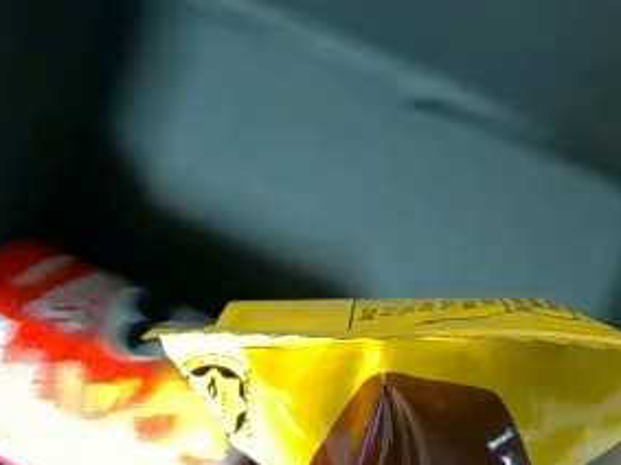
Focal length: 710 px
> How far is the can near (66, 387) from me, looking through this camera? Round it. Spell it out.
twenty-three centimetres
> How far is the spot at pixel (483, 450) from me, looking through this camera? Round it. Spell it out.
seven centimetres
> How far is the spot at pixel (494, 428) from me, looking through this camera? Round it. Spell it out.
seven centimetres
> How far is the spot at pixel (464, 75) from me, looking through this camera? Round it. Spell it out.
fifteen centimetres
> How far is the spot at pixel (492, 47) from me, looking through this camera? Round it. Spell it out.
fifteen centimetres
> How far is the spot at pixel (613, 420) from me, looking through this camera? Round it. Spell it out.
eight centimetres
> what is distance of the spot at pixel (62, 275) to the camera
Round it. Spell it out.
twenty-four centimetres
